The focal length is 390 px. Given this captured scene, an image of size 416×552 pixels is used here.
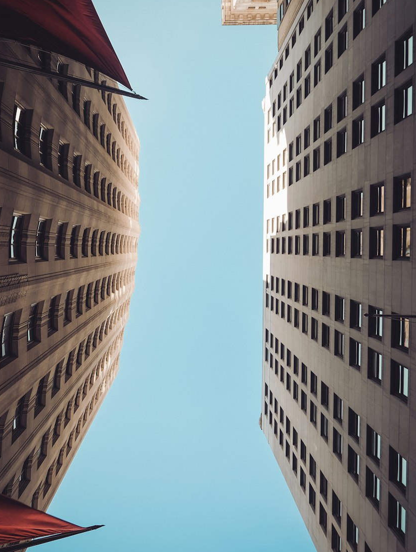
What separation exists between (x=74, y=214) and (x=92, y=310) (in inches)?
504

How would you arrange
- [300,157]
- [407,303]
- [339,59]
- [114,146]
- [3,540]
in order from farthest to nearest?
[114,146], [300,157], [339,59], [407,303], [3,540]

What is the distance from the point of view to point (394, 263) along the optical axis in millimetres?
20810

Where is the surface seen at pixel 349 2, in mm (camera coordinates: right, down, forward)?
(9463, -18318, 26762)

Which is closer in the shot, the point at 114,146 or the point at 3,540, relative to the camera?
the point at 3,540

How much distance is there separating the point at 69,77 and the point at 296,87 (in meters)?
34.0

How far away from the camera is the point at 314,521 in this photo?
115 feet

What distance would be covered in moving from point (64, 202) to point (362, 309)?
69.6 feet

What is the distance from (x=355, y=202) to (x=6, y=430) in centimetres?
2584

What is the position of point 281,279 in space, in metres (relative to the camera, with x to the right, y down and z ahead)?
(8.81, 0.37, 47.46)

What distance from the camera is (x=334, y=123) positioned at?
2959cm

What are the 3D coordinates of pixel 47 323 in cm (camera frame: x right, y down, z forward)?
(-1135, 336, 2740)

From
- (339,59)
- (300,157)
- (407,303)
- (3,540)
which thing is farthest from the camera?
(300,157)

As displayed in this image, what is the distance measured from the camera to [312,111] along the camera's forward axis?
1372 inches

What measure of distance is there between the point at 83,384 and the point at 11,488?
17072 millimetres

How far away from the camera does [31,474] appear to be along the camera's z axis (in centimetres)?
2713

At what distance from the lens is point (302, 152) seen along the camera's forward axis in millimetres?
38084

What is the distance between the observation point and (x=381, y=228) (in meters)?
22.8

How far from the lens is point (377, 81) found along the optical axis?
921 inches

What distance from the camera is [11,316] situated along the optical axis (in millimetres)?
22248

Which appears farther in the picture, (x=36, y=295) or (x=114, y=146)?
(x=114, y=146)

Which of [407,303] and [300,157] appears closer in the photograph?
[407,303]

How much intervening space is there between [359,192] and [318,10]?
60.3 ft
